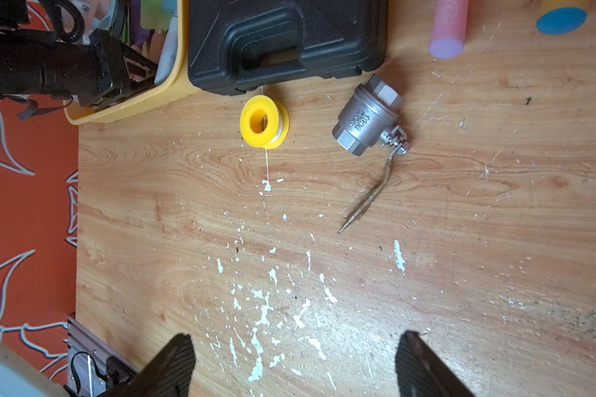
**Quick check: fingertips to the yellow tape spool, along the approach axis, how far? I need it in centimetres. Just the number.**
30.0

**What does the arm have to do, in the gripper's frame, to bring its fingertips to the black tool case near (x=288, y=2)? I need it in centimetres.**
left 0.9, up 11.4, forward 25.0

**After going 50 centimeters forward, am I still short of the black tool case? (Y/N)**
N

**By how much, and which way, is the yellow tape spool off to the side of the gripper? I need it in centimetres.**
left 4.1

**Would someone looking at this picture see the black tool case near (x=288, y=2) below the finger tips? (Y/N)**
N

